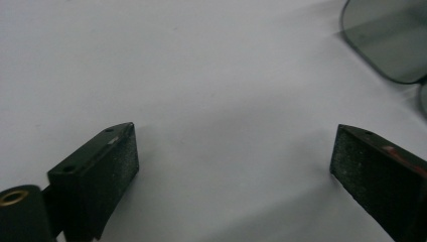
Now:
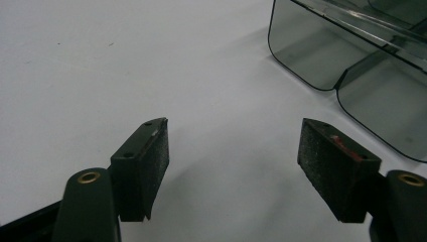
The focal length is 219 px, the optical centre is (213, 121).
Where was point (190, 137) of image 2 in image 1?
[239, 112]
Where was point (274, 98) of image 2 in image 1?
[337, 83]
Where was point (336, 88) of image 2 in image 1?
[421, 82]
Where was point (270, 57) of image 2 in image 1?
[338, 35]
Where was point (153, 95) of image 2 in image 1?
[201, 58]
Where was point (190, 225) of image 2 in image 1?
[231, 206]
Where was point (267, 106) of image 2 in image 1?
[328, 91]
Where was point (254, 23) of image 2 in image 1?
out of view
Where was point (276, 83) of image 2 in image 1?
[341, 66]
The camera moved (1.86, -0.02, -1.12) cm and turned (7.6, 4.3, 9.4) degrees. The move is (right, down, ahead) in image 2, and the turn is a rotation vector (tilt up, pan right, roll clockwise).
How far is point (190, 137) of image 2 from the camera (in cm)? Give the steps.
In image 1: (239, 112)
Lens distortion: small
Without the rotation = (239, 112) rotated by (-7.6, -4.3, -9.4) degrees = (223, 138)
Shift in x = 223 - 190 = 33 px
Pixels from centre = 223 - 213 = 10 px
Depth = (focal length * move right - pixels from centre * move ahead) / shift = (219 * 1.86 - 10 * (-1.12)) / 33 = (407.34 - (-11.2)) / 33 = 418.54 / 33 = 12.7 cm
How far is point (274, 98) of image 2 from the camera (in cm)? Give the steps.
In image 1: (337, 83)
Lens distortion: small
Without the rotation = (337, 83) rotated by (-7.6, -4.3, -9.4) degrees = (309, 96)
Shift in x = 309 - 274 = 35 px
Pixels from centre = 309 - 213 = 96 px
Depth = (focal length * move right - pixels from centre * move ahead) / shift = (219 * 1.86 - 96 * (-1.12)) / 35 = (407.34 - (-107.52)) / 35 = 514.86 / 35 = 14.7 cm
